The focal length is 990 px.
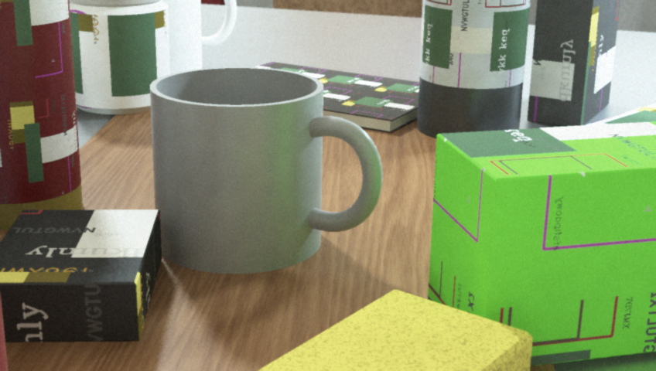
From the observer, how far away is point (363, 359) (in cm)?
35.1

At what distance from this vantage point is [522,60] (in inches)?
27.73

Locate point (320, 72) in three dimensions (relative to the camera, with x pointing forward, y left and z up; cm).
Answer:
(87.1, 0.6, 10.0)

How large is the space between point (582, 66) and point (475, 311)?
1.286 feet

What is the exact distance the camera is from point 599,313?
40.1cm

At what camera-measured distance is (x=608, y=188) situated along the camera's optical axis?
38.3 centimetres

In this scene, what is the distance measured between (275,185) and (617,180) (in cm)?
16.5

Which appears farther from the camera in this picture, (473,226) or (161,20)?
(161,20)

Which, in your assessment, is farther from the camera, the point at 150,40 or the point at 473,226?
the point at 150,40

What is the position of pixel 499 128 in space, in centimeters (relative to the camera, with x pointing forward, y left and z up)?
(70.5, -12.2, 4.1)

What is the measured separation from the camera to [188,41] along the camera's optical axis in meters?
0.892

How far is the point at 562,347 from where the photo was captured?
1.318 feet

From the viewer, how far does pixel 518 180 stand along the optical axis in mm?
372

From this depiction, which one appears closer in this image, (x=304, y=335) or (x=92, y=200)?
(x=304, y=335)

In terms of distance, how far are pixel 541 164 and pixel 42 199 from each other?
27.9 cm

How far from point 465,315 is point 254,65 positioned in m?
0.603

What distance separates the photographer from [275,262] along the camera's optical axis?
0.487 meters
